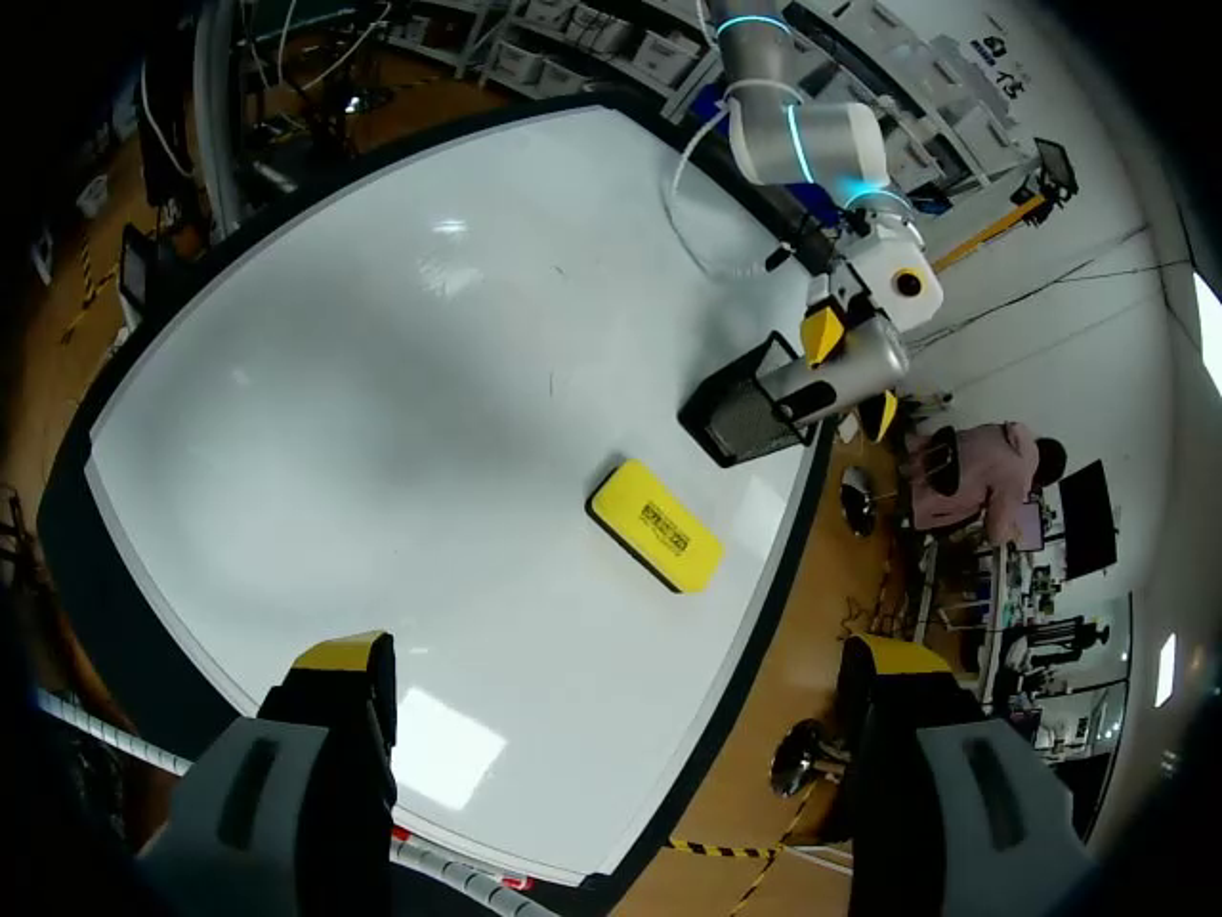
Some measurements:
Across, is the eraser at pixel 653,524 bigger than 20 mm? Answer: Yes.
